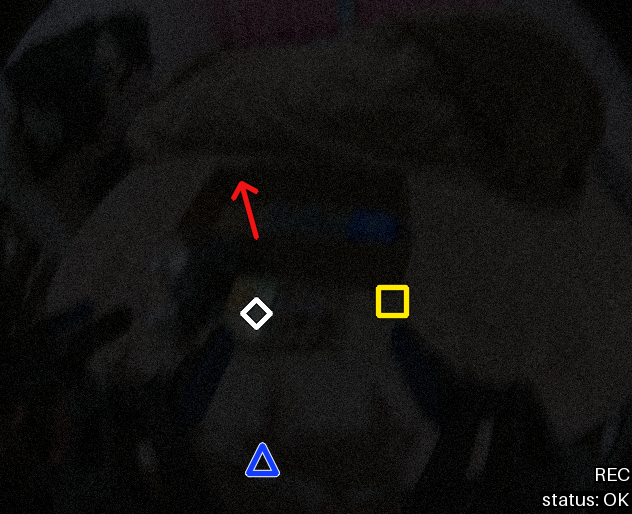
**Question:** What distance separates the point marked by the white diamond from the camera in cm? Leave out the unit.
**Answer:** 21.5

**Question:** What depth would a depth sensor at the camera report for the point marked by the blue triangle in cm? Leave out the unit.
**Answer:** 16.3

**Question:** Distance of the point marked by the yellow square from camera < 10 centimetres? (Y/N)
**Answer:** N.

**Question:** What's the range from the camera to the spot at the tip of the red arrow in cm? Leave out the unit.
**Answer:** 32.1

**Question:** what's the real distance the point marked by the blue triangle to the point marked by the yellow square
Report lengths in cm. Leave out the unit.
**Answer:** 20.3

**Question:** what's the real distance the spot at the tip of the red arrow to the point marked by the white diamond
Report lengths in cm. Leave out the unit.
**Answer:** 19.5

